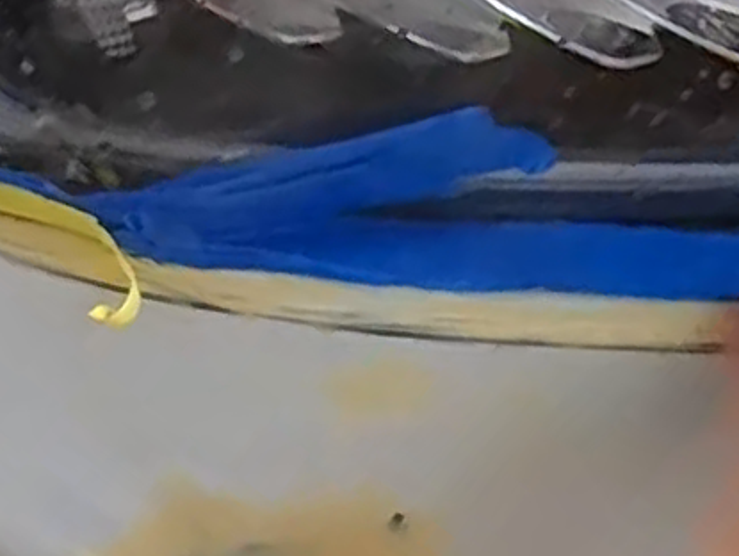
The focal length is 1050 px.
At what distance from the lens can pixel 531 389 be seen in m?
0.345

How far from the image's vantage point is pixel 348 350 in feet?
1.079

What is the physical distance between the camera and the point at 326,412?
1.120 feet

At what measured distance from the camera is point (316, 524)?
0.366 metres

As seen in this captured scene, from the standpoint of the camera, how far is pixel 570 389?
13.55 inches

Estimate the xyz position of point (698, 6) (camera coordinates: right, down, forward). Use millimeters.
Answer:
(106, -87, 366)

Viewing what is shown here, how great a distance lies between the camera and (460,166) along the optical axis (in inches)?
12.00

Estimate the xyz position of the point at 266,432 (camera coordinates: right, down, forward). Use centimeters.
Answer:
(-3.4, 5.1, 34.2)

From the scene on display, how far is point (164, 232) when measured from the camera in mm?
283

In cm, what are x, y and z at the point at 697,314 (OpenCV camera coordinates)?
(10.0, 1.2, 33.3)

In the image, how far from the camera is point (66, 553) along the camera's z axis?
0.379 metres

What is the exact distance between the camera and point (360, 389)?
0.339 metres
